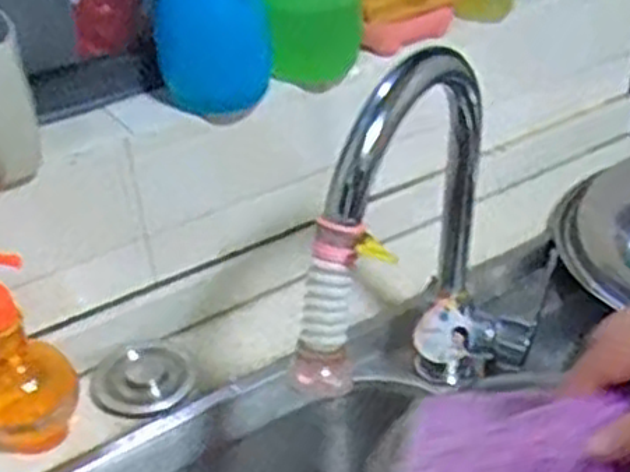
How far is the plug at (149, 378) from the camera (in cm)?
75.9
